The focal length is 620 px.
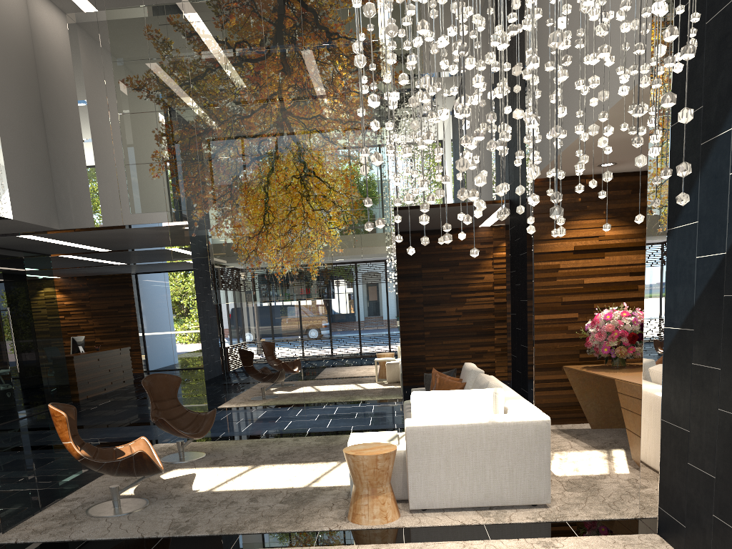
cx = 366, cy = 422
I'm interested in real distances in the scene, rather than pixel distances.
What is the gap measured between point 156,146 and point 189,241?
45.1 inches

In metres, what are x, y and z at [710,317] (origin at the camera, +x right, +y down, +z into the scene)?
(1.75, -0.54, 3.13)

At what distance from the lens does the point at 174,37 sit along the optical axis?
712cm

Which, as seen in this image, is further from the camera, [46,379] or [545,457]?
[46,379]

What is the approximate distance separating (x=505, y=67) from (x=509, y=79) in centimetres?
612

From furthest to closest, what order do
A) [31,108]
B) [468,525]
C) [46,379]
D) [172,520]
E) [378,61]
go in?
[46,379]
[31,108]
[378,61]
[172,520]
[468,525]

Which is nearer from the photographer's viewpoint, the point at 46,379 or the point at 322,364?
the point at 322,364

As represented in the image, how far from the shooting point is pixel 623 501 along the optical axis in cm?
454

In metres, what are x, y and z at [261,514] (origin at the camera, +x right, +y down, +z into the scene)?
(-0.80, 0.70, 4.73)

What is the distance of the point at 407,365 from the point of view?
11.5 meters

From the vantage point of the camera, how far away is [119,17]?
23.3 feet

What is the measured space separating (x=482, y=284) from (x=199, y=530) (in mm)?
8223

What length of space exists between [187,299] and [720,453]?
16527mm

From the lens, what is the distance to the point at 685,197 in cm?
207

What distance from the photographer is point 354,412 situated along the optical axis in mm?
8802

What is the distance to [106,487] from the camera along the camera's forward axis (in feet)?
18.9

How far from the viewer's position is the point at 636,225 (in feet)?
22.5

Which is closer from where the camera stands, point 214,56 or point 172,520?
point 172,520

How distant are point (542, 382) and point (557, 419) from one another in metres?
0.48

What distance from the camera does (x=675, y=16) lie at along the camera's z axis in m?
3.34

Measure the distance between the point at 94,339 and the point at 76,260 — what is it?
520 centimetres

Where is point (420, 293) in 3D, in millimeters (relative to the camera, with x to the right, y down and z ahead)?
(1003, -2369, 11305)

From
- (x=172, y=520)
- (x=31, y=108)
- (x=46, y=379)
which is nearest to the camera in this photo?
(x=172, y=520)
